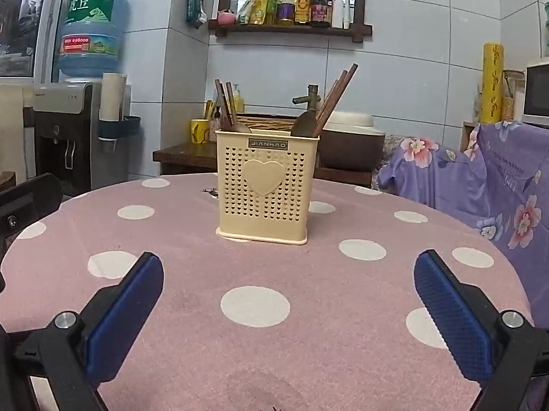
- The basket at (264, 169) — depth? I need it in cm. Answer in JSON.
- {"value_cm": 42.0}
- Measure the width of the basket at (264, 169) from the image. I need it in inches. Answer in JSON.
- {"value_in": 5.0}
